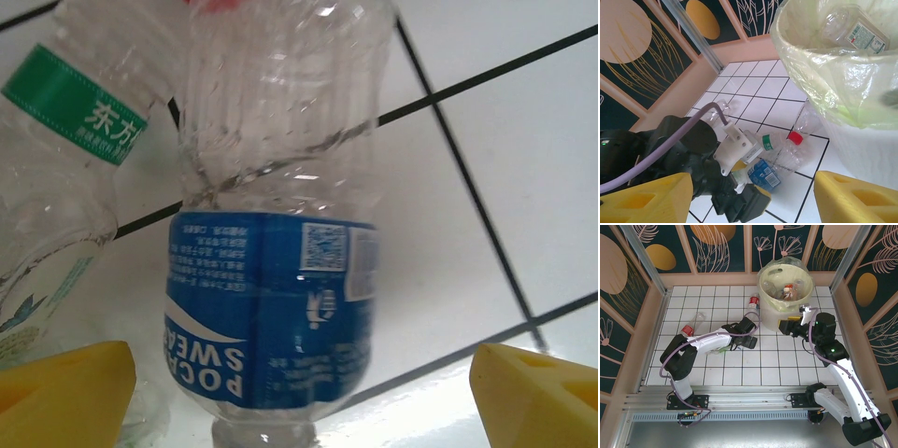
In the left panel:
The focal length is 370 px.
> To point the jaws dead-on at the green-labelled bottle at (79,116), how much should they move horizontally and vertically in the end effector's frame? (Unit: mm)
left: 66, up: 53
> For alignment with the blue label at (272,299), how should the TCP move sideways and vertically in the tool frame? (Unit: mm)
left: 7, up: 19
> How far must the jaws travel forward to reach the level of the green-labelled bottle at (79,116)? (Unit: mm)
42
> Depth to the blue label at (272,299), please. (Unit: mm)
86
